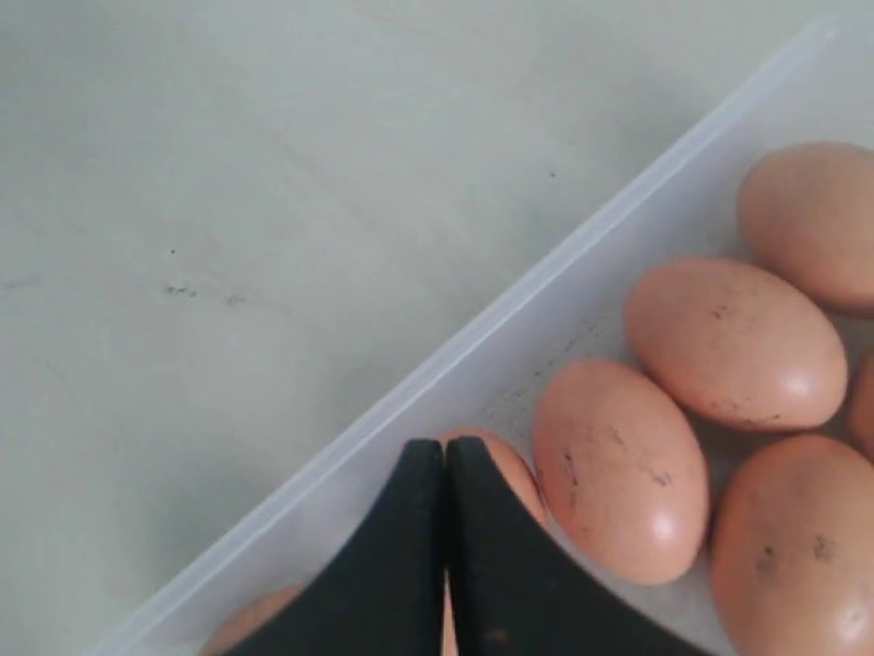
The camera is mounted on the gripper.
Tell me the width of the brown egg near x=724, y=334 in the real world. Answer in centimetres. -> 3.9
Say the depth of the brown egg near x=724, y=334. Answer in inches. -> 6.4
